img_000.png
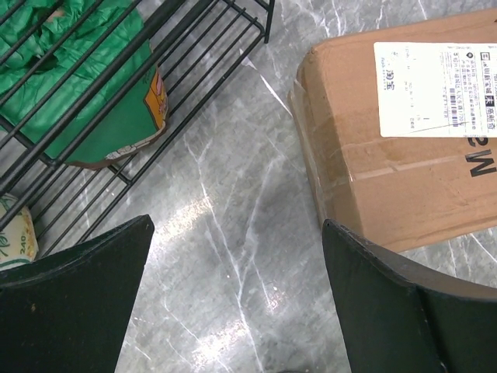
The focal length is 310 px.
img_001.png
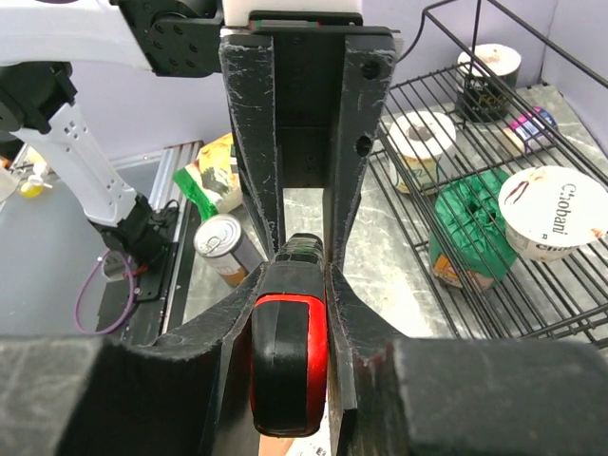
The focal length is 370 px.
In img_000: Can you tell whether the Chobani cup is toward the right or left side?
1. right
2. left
2
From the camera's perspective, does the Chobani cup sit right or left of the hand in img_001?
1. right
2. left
1
